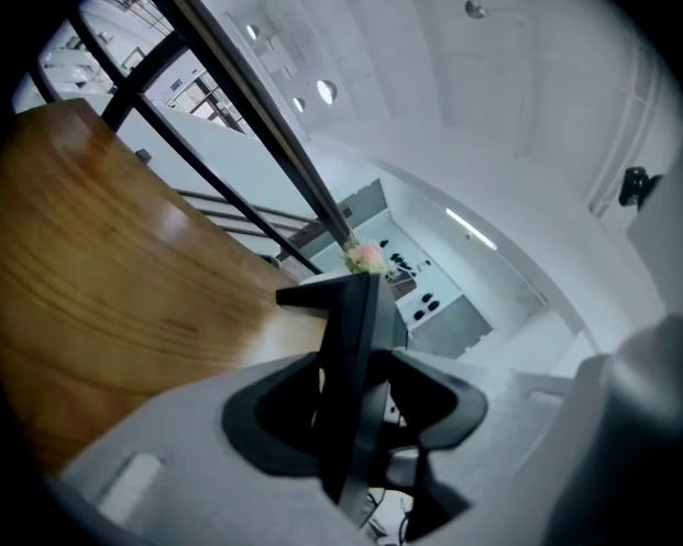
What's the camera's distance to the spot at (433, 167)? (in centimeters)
179.7 centimeters
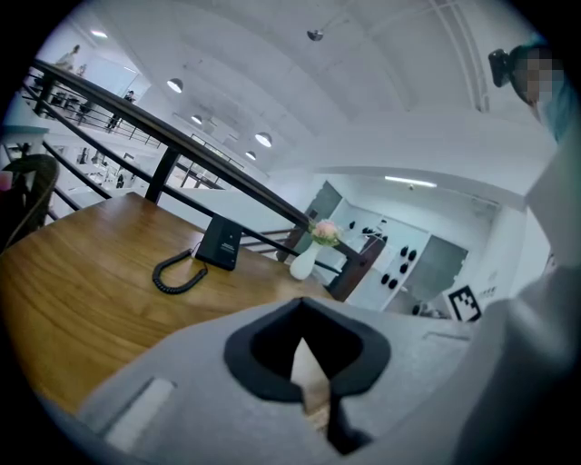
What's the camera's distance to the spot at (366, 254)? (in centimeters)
140.9 centimeters
